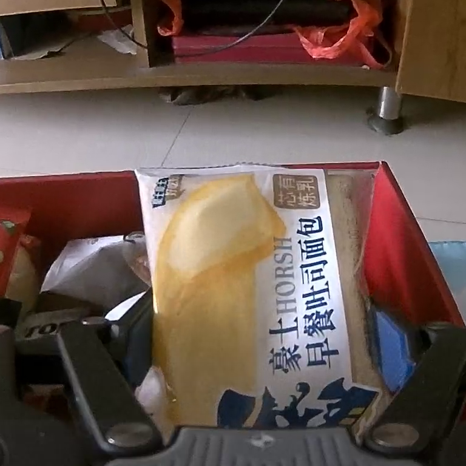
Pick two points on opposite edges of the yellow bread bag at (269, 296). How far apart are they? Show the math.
Actual size ≈ 6.0 cm
Edges: (154, 304), (360, 290)
Apparent size = √((360 − 154)² + (304 − 290)²) = 206 px
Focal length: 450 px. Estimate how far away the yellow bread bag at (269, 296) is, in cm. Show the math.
Distance = focal length × actual size ÷ apparent size = 450 × 6.0 ÷ 206 = 13.1 cm
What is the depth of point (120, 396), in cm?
6.5
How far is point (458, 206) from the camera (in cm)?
64.7
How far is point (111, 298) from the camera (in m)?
0.204
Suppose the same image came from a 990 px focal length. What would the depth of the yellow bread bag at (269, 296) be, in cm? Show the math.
Distance = focal length × actual size ÷ apparent size = 990 × 6.0 ÷ 206 = 28.8 cm
